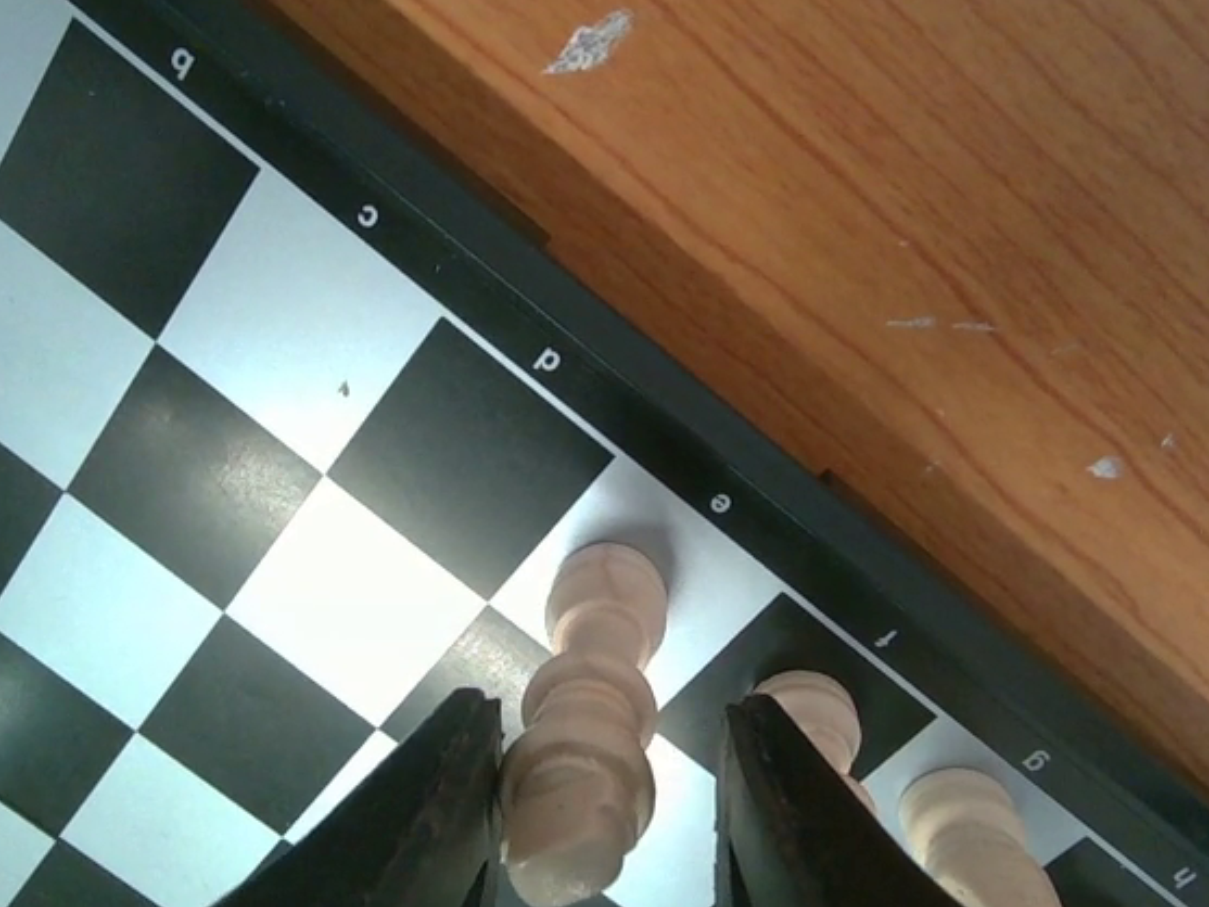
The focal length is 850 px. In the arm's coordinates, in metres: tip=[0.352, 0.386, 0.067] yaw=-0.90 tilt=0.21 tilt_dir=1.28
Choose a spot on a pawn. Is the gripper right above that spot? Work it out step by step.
Pawn: pixel (576, 775)
Where the gripper would land: (618, 738)
Gap right in the picture ≈ -0.003 m
Gap up in the picture ≈ 0.004 m
Picture right, in the arm's axes = (cos(yaw), sin(yaw)) = (cos(-0.90), sin(-0.90)) = (0.622, -0.783)
Picture up, in the arm's axes = (-sin(yaw), cos(yaw)) = (0.783, 0.622)
Move = gap right · picture right + gap up · picture up = -0.003 · (0.622, -0.783) + 0.004 · (0.783, 0.622) = (0.001, 0.005) m
Target = tip + move = (0.352, 0.386) + (0.001, 0.005) = (0.353, 0.391) m
Distance to move = √(0.001² + 0.005²) = 0.005 m
Lined up (within 0.02 m)? 0.005 < 0.02, so yes
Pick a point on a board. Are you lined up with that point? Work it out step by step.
Board: pixel (272, 422)
Where the gripper would land: (618, 738)
Gap right in the picture ≈ -0.056 m
Gap up in the picture ≈ 0.026 m
Picture right, in the arm's axes = (cos(yaw), sin(yaw)) = (cos(-0.90), sin(-0.90)) = (0.622, -0.783)
Picture up, in the arm's axes = (-sin(yaw), cos(yaw)) = (0.783, 0.622)
Move = gap right · picture right + gap up · picture up = -0.056 · (0.622, -0.783) + 0.026 · (0.783, 0.622) = (-0.014, 0.060) m
Target = tip + move = (0.352, 0.386) + (-0.014, 0.060) = (0.338, 0.446) m
Distance to move = √((-0.014)² + 0.060²) = 0.062 m
Lined up (within 0.02 m)? 0.062 ≥ 0.02, so no
